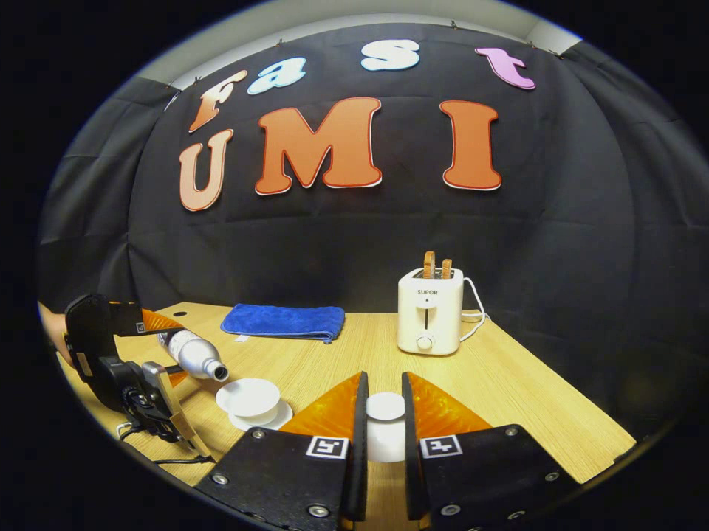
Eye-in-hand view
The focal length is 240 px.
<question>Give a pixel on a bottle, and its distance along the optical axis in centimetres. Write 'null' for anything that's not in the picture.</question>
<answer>(191, 352), 23 centimetres</answer>
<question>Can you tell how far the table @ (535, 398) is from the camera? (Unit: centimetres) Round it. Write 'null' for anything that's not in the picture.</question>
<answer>Around 20 centimetres.</answer>
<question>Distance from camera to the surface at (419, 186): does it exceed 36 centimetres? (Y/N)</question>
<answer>Y.</answer>
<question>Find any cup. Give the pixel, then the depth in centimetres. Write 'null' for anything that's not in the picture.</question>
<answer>(249, 398), 21 centimetres</answer>
